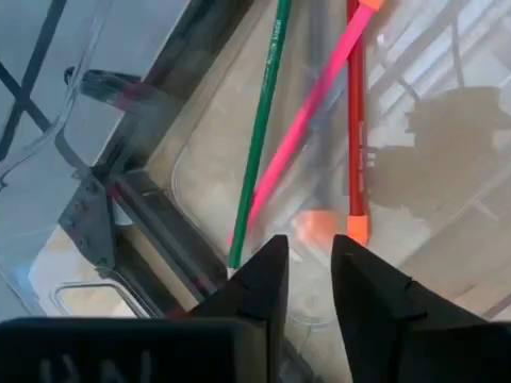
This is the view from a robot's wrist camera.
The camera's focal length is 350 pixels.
To make space for a caption beside the green stick at <261, 117>, away from the red stick at <356, 117>, should the image be padded on the left or right edge?

Left.

If things can only be pushed rightward in the camera's view, which of the green stick at <261, 117> or the red stick at <356, 117> should be pushed to widen the gap between them?

The red stick.

